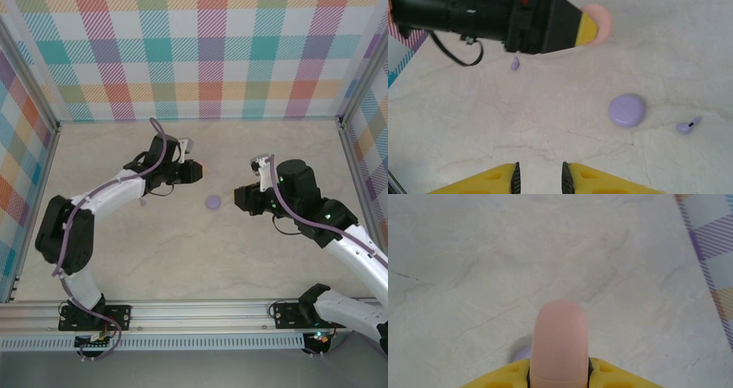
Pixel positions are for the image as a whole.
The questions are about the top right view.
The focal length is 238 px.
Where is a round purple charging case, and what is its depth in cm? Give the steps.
Location: (627, 110)
Endpoints: (627, 94), (627, 127)
Size in pixels = 127 - 94 = 33 px
Actual size ≈ 5.0 cm
Depth = focal length · actual size / size in pixels = 238 · 5.0 / 33 = 36.1 cm
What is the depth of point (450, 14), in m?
0.214
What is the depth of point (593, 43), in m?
0.272
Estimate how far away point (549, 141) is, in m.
0.389
